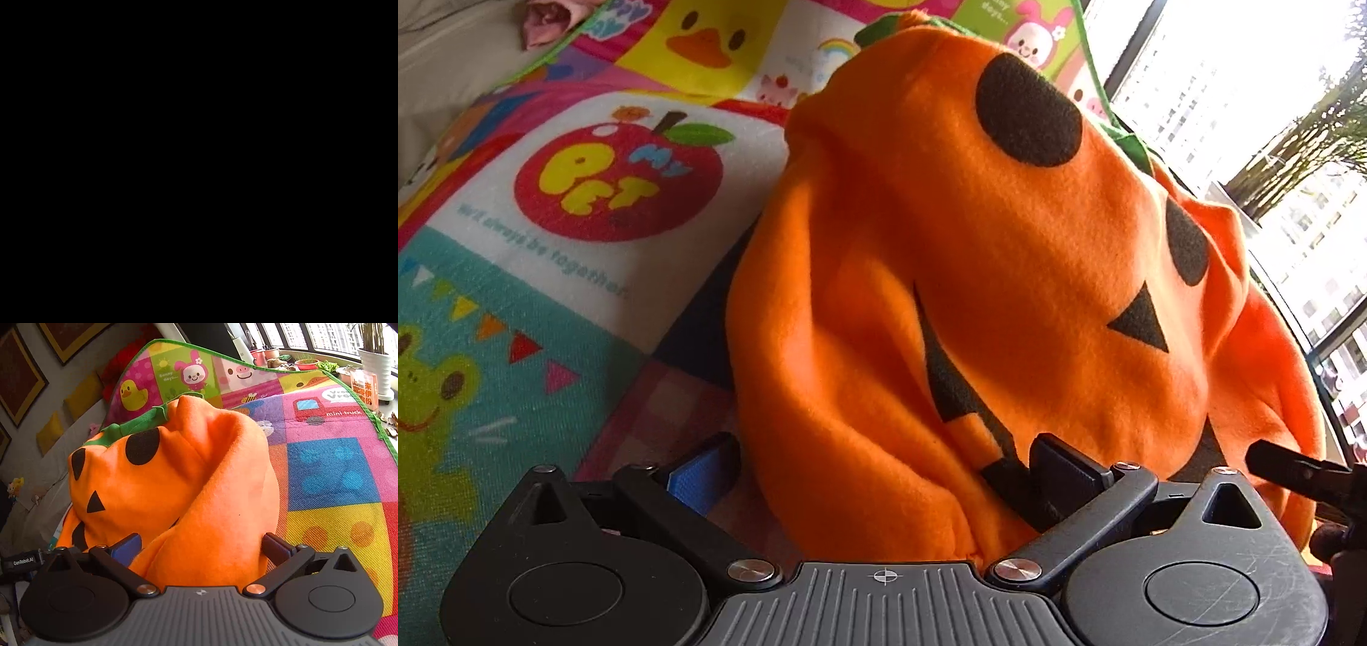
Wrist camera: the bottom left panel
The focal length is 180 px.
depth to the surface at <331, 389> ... 26.5 cm
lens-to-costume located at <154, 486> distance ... 19.3 cm
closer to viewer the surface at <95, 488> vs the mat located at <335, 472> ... the mat located at <335, 472>
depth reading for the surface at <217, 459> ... 18.1 cm
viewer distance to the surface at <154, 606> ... 4.6 cm
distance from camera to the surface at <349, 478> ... 14.4 cm
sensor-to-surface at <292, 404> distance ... 26.6 cm
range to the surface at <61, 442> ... 117.0 cm
